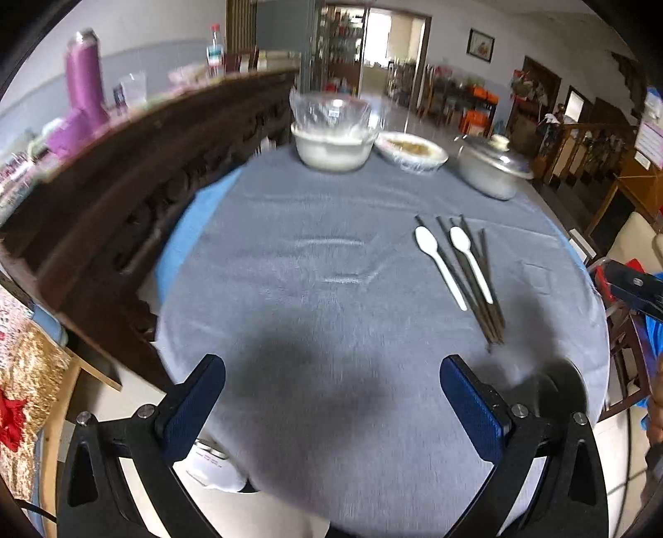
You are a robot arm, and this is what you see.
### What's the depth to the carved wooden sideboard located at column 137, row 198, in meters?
0.254 meters.

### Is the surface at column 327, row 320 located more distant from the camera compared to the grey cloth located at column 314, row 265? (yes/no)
No.

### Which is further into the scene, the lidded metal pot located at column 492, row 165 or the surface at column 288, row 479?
The lidded metal pot located at column 492, row 165.

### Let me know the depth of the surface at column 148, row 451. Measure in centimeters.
4.6 centimeters.

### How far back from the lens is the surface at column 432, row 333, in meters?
0.269 meters.

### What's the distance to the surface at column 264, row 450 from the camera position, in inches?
7.2 inches.

